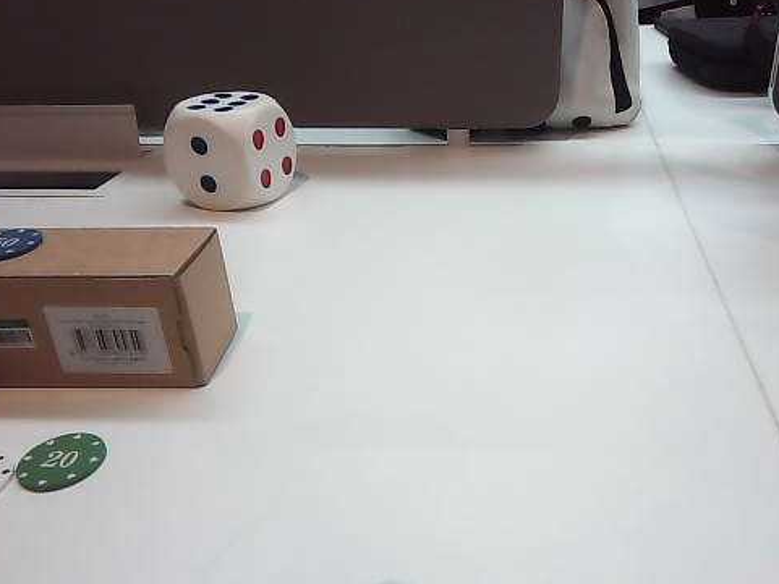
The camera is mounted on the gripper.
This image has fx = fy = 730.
Query: If the large white die at pixel (230, 151) gets picked up only if it is not closer to the camera than the green chip at pixel (65, 460), does the large white die at pixel (230, 151) get picked up?
Result: yes
Query: Dragging both straight at the camera, does the green chip at pixel (65, 460) reach it after the large white die at pixel (230, 151)?
Result: no
Query: Measuring distance in pixels from the image's bottom edge, which of the large white die at pixel (230, 151) or the green chip at pixel (65, 460) is closer?
Result: the green chip
